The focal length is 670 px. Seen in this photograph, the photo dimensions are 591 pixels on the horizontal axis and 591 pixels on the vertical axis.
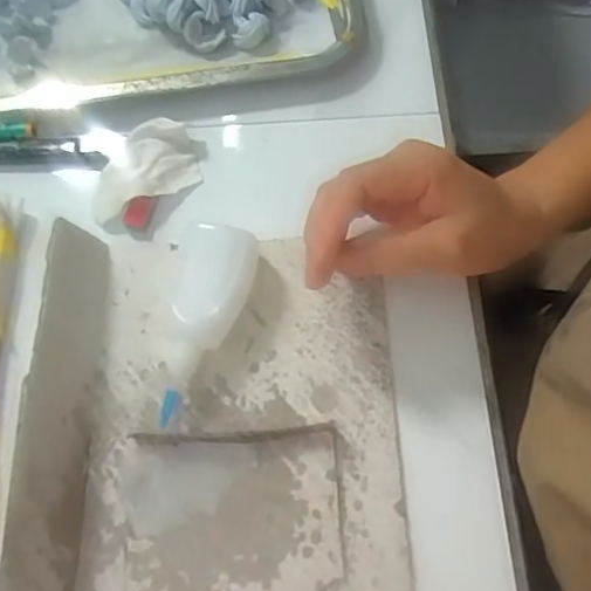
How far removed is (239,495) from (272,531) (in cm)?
2.3

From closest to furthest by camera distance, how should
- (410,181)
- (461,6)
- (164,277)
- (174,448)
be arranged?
1. (410,181)
2. (174,448)
3. (164,277)
4. (461,6)

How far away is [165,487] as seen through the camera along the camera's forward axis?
0.340m

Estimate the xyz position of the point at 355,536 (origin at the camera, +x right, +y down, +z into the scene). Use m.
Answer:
(0.028, 0.111, 0.332)

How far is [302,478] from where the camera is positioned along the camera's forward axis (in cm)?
33.8

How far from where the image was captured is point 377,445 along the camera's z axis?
1.136ft

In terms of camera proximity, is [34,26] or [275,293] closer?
[275,293]

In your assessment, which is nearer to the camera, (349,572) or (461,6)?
(349,572)

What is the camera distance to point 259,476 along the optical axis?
0.341m

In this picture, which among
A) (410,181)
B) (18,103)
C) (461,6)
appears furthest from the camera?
(461,6)

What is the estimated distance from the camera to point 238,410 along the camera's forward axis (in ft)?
1.162

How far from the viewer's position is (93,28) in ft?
1.444

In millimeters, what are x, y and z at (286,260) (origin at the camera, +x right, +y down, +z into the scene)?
(-5, -21, 379)

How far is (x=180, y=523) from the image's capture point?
336mm

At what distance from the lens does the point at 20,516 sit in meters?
0.306

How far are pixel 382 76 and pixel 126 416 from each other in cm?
25.5

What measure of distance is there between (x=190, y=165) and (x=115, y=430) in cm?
15.7

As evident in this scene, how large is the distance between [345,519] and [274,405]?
63 mm

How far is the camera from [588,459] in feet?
0.934

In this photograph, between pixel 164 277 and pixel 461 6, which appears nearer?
pixel 164 277

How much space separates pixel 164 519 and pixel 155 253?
0.461ft

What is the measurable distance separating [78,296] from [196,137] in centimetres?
12.5

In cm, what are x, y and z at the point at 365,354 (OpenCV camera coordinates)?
(3.7, 3.0, 36.0)
